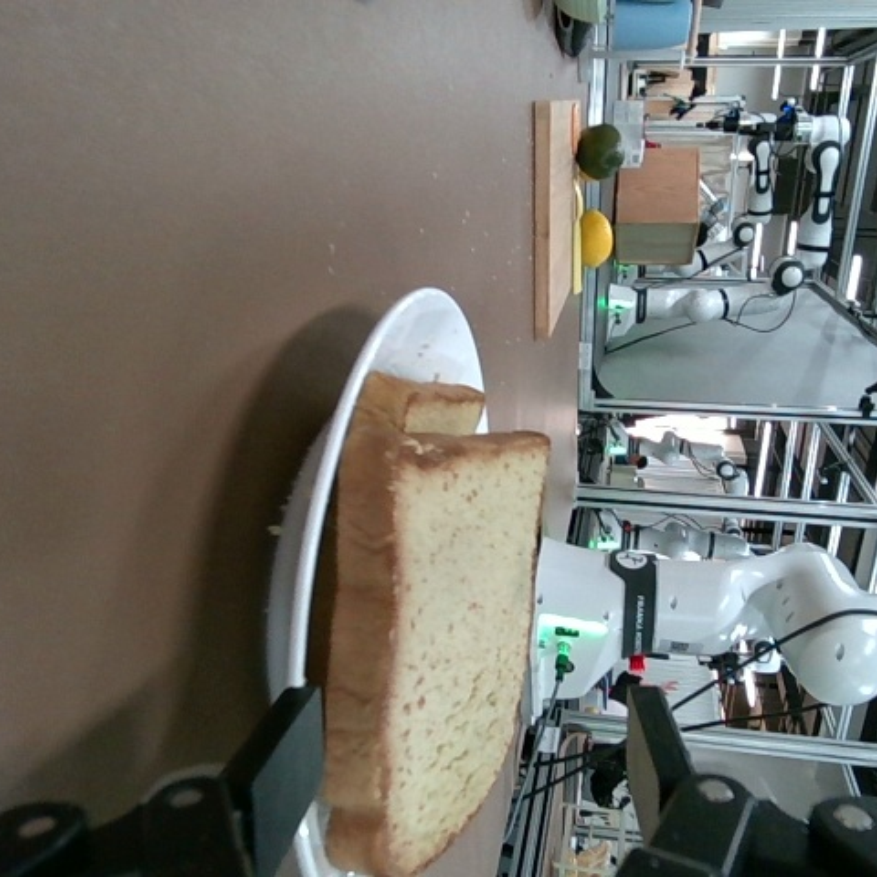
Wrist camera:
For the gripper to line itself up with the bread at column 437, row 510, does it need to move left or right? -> left
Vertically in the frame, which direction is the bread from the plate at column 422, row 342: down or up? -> down
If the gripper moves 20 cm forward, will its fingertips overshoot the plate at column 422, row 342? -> yes
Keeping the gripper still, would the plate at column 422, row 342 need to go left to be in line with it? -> no
